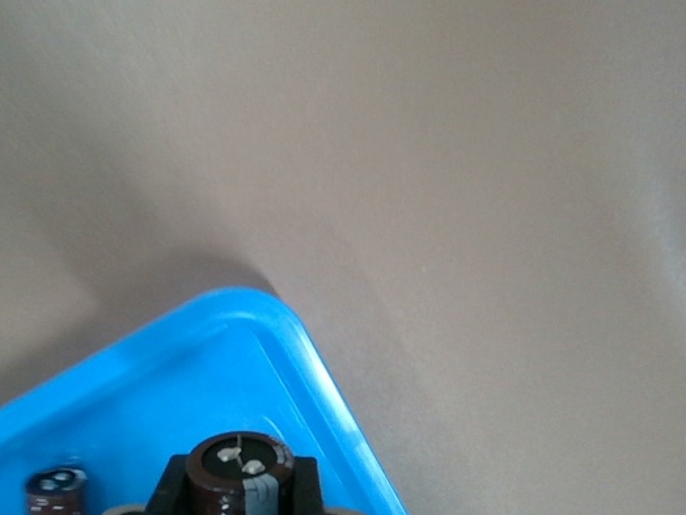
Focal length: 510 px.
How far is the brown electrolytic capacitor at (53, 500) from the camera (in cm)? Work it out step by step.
Actual size ~ 2.5 cm
Edges: (28, 499), (83, 503)
Size in the image = sqrt((83 - 28)**2 + (503 - 499)**2) = 55 px
Distance from the camera = focal length * actual size / size in the image = 510 * 2.5 / 55 = 23.2 cm
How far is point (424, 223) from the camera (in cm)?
26.3
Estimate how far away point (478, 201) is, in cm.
26.4
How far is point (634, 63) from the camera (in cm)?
25.8
